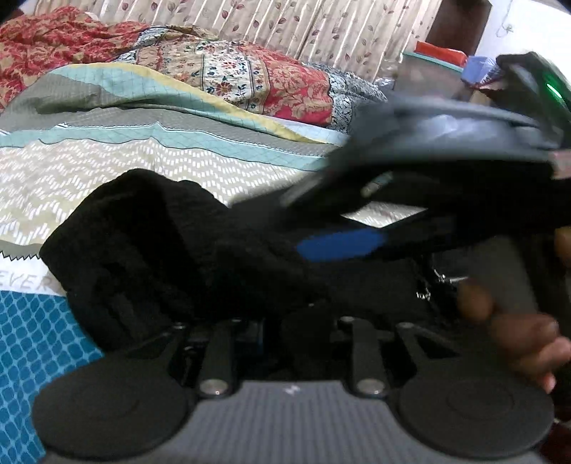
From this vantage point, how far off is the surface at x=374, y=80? Roughly 52.7 inches
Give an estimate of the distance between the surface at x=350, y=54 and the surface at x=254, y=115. Roughly 42.6 inches
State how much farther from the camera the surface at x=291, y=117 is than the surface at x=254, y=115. Roughly 4.2 inches
